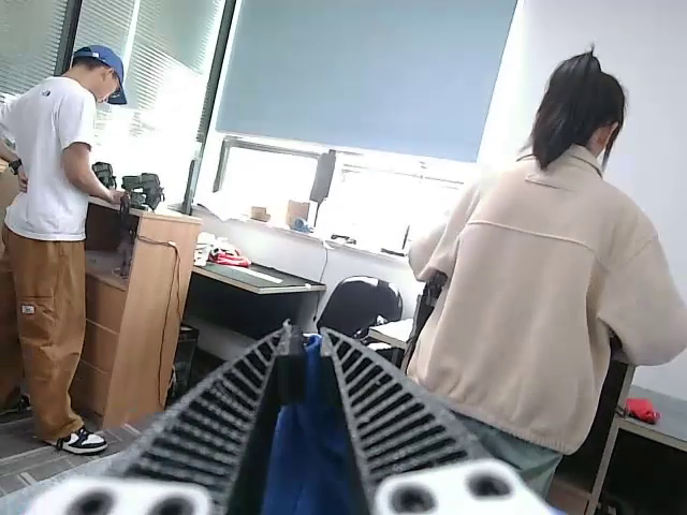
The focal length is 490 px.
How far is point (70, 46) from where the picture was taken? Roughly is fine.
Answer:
roughly 2.5 meters
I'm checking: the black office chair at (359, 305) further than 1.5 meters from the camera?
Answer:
yep
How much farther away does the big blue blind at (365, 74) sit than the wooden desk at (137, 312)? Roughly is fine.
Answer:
roughly 0.6 meters
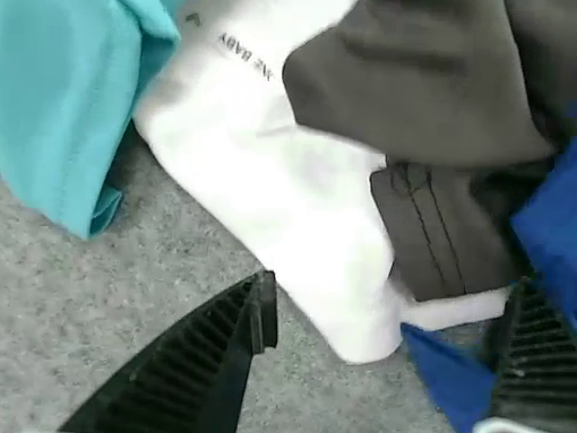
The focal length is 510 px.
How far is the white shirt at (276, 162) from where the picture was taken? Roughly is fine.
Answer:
roughly 0.2 meters
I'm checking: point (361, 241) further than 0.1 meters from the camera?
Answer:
yep
